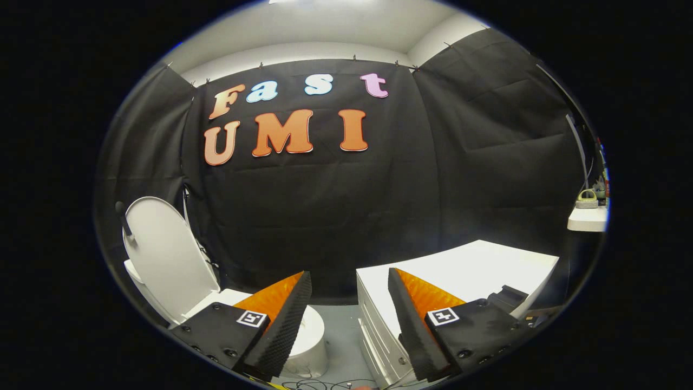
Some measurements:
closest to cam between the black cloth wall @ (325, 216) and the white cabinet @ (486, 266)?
The white cabinet.

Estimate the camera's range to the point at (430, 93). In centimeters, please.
Approximately 98.1 centimeters.

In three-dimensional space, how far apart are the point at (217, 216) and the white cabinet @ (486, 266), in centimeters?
Approximately 147.5 centimeters.

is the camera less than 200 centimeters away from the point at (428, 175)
Yep.

